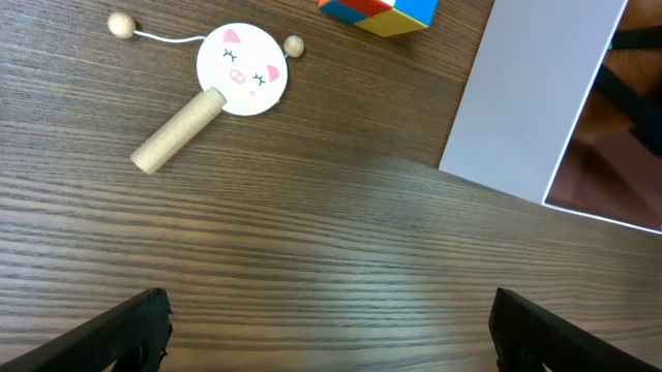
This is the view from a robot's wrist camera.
**State the distance between the gripper fingertips and the multicoloured puzzle cube. A rough figure will do.**
6 in

